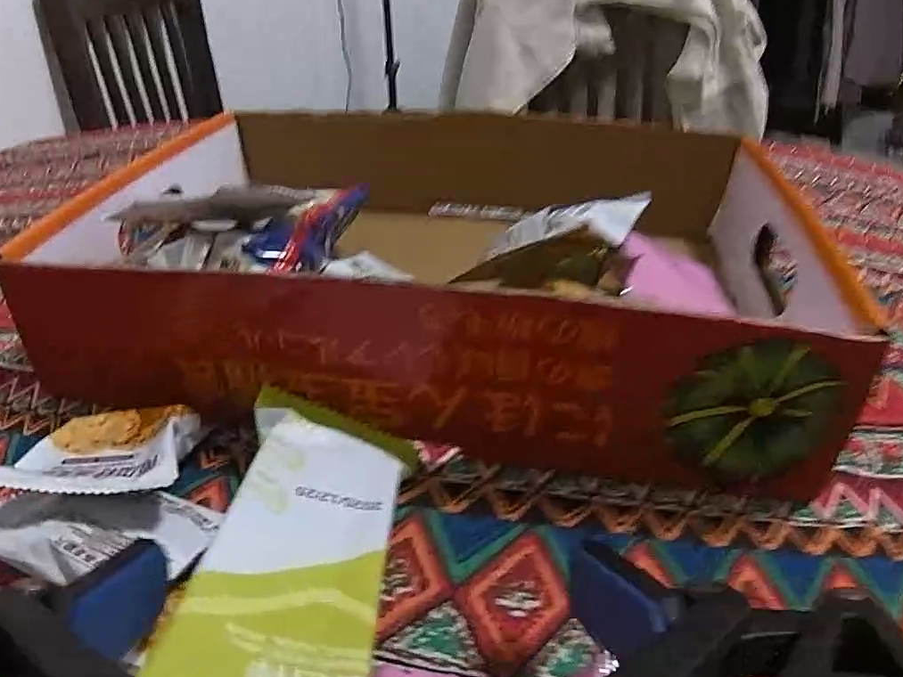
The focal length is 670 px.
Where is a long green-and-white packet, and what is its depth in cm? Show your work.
Location: (299, 567)
Edges: (207, 552), (375, 629)
Apparent size = √((375 − 207)² + (629 − 552)²) = 185 px
Actual size ≈ 4.3 cm
Distance from the camera = focal length × actual size ÷ apparent size = 670 × 4.3 ÷ 185 = 15.6 cm
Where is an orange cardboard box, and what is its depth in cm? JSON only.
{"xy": [459, 361], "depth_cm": 19.9}
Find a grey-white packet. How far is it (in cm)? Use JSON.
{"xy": [76, 531], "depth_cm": 17.6}
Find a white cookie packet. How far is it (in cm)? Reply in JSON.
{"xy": [102, 452], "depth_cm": 20.2}
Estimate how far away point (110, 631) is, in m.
0.10
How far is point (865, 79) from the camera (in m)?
2.23
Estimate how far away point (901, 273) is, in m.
0.33
